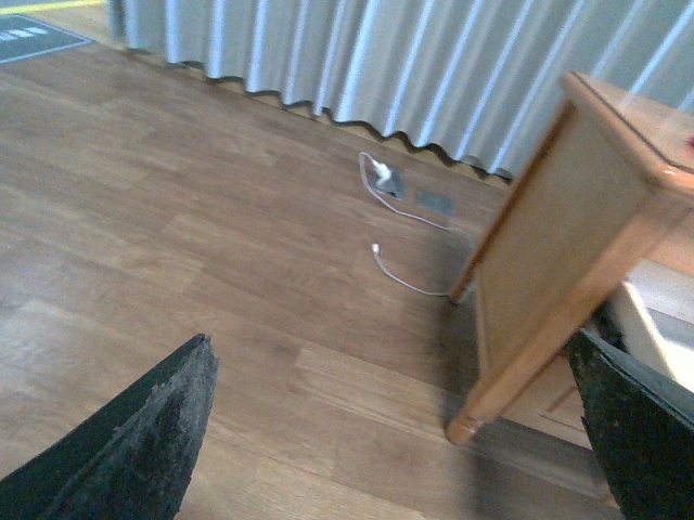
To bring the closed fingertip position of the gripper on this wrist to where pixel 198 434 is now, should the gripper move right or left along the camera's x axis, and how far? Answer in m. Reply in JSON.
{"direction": "left", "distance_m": 0.042}

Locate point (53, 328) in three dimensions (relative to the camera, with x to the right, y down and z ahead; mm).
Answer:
(-471, 101, 687)

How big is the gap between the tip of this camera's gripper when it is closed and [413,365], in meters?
0.775

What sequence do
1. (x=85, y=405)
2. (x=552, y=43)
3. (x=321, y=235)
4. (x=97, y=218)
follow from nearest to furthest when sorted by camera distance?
(x=85, y=405)
(x=97, y=218)
(x=321, y=235)
(x=552, y=43)

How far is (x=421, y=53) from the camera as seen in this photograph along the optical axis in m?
1.552

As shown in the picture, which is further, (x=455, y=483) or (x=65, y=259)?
(x=65, y=259)

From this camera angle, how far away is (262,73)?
164.3 centimetres

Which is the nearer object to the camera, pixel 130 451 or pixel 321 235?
pixel 130 451

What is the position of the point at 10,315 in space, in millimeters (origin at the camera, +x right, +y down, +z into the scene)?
(-538, 79, 683)

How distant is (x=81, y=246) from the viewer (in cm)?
84.4

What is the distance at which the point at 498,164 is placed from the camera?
1713 mm

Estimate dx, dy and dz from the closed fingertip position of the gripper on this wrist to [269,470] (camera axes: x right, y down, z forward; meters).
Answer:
(-0.120, 0.271, 0.507)

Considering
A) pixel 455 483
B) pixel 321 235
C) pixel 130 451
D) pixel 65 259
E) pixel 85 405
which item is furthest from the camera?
pixel 321 235

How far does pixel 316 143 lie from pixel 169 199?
65.4 centimetres

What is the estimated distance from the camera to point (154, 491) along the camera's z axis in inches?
3.05

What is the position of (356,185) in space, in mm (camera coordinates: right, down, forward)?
(28, -256, 1376)

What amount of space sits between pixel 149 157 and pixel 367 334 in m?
0.766

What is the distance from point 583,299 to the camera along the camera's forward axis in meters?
0.489

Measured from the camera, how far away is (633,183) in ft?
1.434

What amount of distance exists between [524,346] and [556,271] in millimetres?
105

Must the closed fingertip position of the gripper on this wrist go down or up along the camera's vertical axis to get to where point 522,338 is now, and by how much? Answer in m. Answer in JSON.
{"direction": "down", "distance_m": 0.078}

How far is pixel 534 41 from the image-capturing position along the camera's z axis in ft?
4.871

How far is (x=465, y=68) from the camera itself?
157.7cm

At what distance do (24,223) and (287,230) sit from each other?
544 mm

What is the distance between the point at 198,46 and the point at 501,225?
137.7 centimetres

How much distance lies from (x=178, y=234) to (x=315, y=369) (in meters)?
0.444
